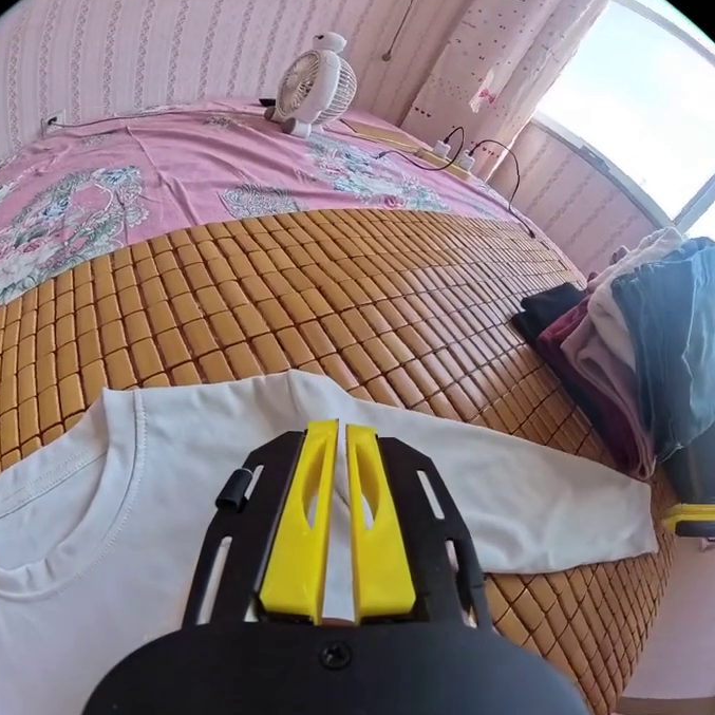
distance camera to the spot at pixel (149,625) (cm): 9.5
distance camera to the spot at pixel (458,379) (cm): 29.1
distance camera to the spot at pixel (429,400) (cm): 26.1
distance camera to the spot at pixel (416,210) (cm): 52.2
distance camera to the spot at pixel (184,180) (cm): 37.9
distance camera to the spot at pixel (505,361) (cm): 33.9
